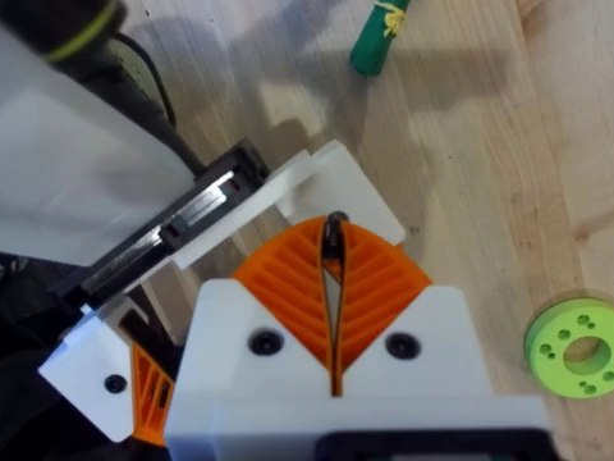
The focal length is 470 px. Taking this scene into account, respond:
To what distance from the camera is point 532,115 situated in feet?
1.144

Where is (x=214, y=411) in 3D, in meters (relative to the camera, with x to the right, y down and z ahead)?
(-0.020, 0.039, 0.102)

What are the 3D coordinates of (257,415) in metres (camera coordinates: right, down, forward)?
(-0.010, 0.039, 0.099)

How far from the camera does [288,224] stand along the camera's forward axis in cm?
39.1

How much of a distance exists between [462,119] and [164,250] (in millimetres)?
255

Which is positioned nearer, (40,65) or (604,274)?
(40,65)

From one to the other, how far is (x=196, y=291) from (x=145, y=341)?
18.7cm

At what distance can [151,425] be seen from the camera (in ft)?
0.778

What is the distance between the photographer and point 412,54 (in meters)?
0.342

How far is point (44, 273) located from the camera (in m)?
1.355

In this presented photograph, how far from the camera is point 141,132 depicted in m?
0.170

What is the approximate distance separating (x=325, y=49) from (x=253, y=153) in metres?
0.173

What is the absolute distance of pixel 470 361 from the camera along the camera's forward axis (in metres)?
0.111

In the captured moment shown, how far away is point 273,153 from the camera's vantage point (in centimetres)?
37.4

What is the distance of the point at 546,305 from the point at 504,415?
0.344 metres

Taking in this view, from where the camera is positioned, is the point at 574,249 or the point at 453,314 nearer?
the point at 453,314

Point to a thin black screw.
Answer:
[335, 237]
